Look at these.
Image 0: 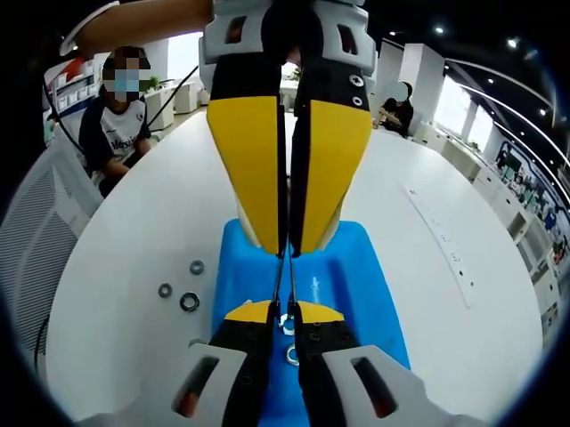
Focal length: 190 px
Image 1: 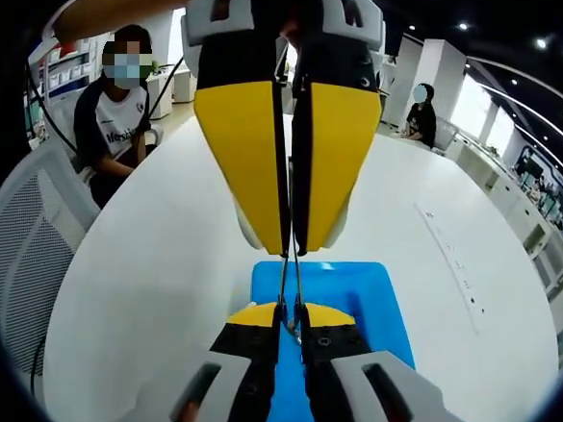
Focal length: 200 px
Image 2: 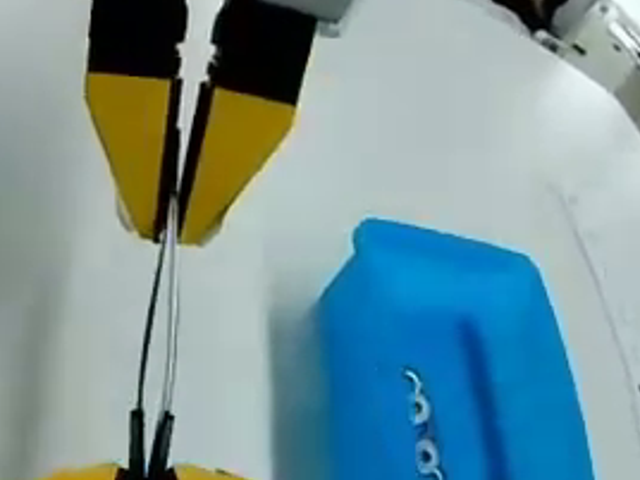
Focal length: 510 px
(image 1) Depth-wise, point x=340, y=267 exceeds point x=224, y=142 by 12 cm.
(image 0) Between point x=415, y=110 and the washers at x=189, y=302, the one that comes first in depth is the washers at x=189, y=302.
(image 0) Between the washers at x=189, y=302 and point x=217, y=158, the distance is 27 cm.
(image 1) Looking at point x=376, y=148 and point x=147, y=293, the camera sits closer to point x=147, y=293.
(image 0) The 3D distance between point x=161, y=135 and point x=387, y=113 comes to 218 cm.
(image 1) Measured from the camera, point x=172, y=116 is 273 cm away.
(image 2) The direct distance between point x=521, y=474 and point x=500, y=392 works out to 5 cm.
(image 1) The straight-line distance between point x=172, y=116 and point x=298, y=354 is 356 cm.
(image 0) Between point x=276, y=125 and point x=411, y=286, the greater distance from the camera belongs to point x=411, y=286.
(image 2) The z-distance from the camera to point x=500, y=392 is 26 cm.
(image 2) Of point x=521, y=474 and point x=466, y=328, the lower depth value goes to point x=521, y=474.
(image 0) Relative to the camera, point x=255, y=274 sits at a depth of 17 cm.
